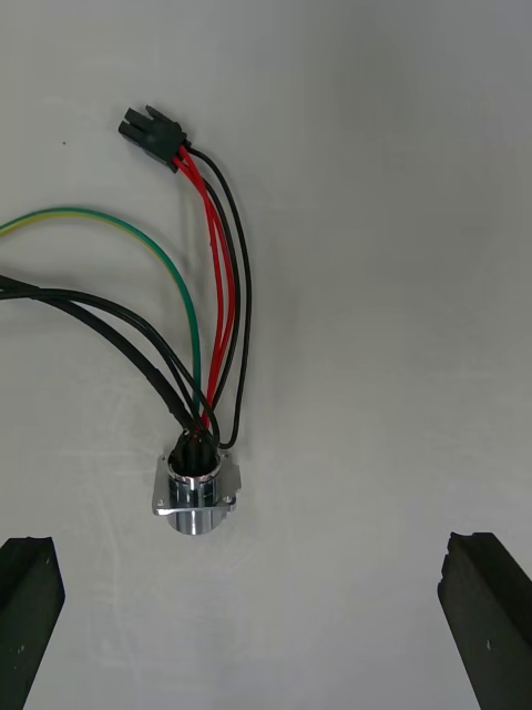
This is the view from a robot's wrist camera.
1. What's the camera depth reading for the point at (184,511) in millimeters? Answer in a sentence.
The depth of the point at (184,511) is 165 mm.
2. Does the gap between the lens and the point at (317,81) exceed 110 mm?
yes
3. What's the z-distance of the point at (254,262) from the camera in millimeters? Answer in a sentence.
The point at (254,262) sits 180 mm from the camera.
